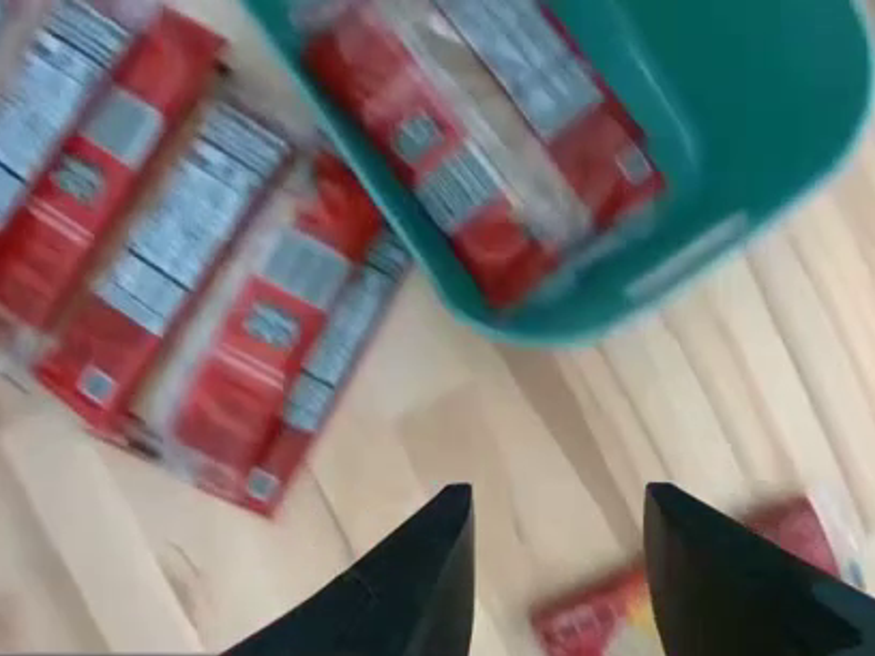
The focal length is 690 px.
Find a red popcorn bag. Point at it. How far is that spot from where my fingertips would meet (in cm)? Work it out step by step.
Where the fingertips would meet: at (564, 507), depth ~ 10.9 cm
Red popcorn bag: at (123, 322), depth ~ 31.5 cm
Ahead = object depth - fingertip depth = 31.5 - 10.9 = 20.6 cm
Right of the fingertips ~ -18.2 cm
Down from the fingertips ~ -4.9 cm
Distance = sqrt(ahead**2 + right**2 + down**2) = sqrt(20.6**2 + (-18.2)**2 + (-4.9)**2) = 27.9 cm
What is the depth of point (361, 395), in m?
0.357
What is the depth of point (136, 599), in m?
0.351
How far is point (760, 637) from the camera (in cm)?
6.8
